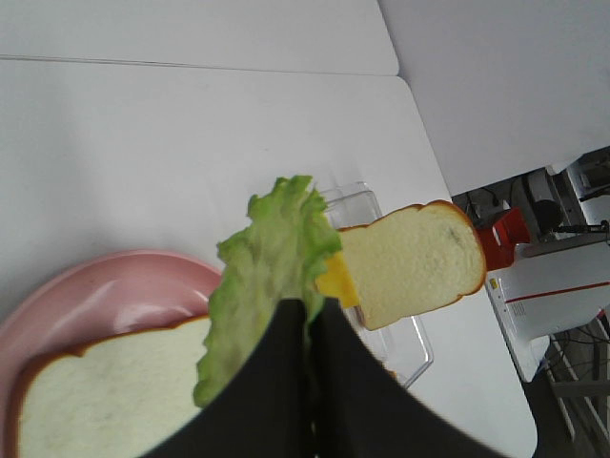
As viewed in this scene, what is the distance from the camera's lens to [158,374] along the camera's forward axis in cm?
30.0

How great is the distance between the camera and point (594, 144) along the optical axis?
0.612 meters

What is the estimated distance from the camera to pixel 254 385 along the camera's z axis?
0.079 m

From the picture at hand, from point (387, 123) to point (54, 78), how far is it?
444 mm

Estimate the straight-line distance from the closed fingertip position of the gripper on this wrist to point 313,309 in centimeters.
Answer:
1.5

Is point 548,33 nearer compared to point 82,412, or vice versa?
point 82,412

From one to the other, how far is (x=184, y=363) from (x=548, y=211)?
107.54 inches

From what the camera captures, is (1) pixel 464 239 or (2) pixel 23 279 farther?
(1) pixel 464 239

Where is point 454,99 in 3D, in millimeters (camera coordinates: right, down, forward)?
(227, -163, 712)

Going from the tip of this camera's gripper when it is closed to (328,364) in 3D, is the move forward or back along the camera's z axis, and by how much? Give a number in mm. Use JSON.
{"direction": "back", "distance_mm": 35}

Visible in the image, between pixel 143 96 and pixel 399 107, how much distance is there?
0.427 metres

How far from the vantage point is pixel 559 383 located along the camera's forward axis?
2.693 m

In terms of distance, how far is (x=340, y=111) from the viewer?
0.591m

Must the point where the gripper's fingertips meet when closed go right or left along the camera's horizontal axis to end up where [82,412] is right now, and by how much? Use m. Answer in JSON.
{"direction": "left", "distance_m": 0.123}

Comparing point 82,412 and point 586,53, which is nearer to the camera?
point 82,412

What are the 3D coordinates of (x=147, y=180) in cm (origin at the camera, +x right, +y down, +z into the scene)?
(-12.1, -2.1, 36.6)

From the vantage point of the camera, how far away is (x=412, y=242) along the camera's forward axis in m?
0.459

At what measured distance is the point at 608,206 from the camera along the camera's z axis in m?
2.893

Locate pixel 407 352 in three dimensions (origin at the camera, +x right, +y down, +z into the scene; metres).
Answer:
(0.112, 0.155, 0.509)

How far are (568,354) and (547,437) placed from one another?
53.7cm

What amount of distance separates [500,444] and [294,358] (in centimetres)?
66.8

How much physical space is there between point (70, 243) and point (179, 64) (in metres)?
0.195

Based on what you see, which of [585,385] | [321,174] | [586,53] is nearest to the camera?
[321,174]

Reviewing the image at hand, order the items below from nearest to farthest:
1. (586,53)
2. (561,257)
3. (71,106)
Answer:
(71,106) → (586,53) → (561,257)

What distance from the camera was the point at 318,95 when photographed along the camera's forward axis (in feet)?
1.860

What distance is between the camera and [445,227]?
0.449m

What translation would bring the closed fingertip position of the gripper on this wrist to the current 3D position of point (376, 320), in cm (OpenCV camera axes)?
(7.5, 8.2, 35.8)
